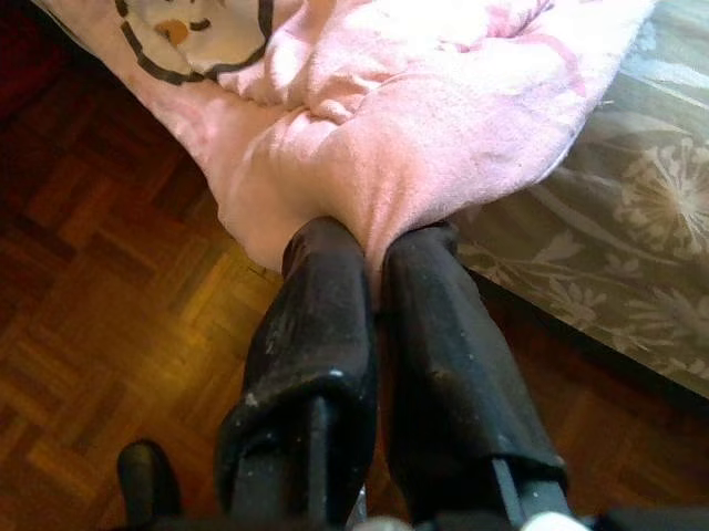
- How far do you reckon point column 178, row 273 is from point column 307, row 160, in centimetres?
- 67.8 centimetres
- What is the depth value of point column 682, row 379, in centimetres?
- 52.2 centimetres
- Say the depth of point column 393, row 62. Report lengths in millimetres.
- 112 millimetres
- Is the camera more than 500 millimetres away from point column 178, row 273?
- Yep
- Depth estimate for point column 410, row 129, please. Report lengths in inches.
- 3.2 inches
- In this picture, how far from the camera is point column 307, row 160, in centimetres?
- 9.2 centimetres
